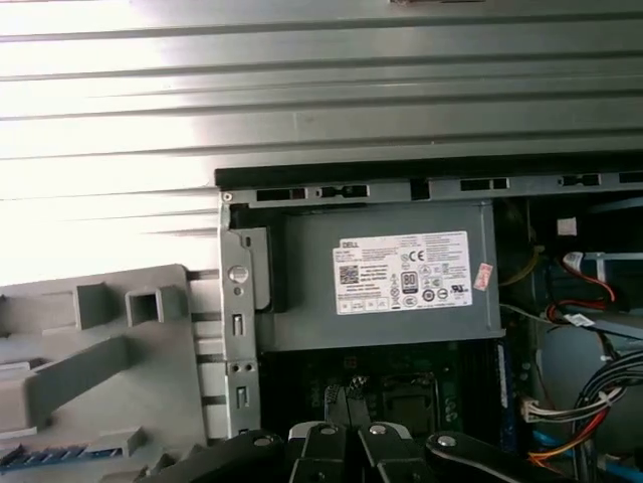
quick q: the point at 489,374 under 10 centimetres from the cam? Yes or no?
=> No.
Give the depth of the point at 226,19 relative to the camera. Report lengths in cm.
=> 38.8 centimetres.
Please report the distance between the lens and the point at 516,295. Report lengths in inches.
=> 14.8 inches.
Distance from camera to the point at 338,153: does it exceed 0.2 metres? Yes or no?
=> Yes.
